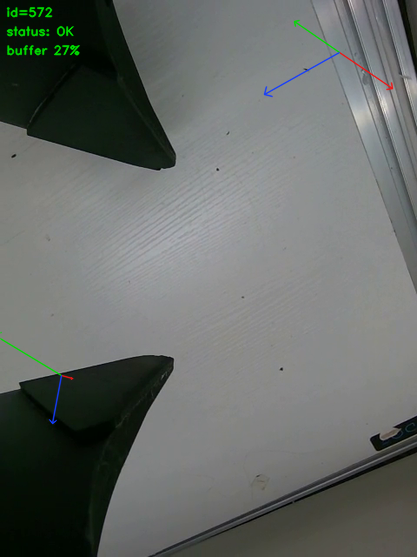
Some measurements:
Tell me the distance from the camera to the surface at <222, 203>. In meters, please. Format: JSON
{"result_m": 0.281}
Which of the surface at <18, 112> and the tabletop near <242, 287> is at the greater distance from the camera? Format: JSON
{"result": "tabletop near <242, 287>"}
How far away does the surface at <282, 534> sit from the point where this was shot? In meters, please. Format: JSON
{"result_m": 0.491}
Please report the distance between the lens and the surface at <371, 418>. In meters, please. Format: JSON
{"result_m": 0.418}
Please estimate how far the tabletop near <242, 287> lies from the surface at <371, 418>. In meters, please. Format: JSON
{"result_m": 0.259}
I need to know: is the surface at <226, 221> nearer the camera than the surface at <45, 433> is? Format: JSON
{"result": false}
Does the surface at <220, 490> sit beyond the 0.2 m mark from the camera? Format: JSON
{"result": true}
